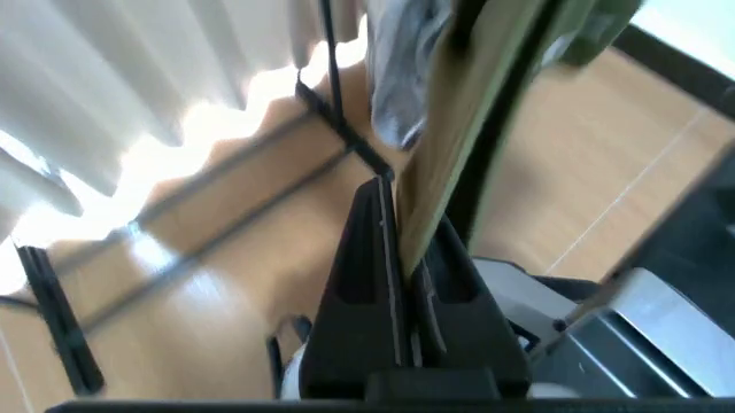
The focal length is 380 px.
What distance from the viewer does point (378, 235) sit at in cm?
13.2

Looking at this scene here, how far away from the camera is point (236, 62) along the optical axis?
0.835 m

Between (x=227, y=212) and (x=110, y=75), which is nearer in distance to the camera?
(x=110, y=75)

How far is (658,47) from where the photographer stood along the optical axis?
3.249 feet

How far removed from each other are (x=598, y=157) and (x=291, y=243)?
778mm

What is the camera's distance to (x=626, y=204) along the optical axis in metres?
0.866

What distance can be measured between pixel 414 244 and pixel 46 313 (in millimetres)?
947

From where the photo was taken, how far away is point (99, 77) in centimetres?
69.8

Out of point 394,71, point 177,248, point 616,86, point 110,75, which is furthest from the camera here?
point 616,86

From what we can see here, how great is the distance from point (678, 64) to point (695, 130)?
0.594 ft

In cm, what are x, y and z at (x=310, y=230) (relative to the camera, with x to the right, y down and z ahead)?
(-12.5, 5.1, 86.8)

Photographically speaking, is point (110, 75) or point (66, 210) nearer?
point (110, 75)

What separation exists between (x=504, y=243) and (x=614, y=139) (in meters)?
0.426

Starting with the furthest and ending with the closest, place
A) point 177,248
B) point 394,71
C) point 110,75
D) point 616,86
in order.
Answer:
point 616,86
point 177,248
point 110,75
point 394,71

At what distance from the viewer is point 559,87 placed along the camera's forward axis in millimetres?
1012

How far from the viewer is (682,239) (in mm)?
314

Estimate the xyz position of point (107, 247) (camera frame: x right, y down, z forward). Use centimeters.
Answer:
(-59.6, 9.1, 85.8)

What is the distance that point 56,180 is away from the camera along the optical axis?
2.652ft

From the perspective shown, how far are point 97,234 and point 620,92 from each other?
1.382 meters

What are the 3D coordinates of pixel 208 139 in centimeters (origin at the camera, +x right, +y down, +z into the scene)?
(-39.8, -17.5, 94.8)

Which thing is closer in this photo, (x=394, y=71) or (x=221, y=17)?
(x=394, y=71)

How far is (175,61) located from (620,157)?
41.21 inches

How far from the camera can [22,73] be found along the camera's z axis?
61.0 centimetres
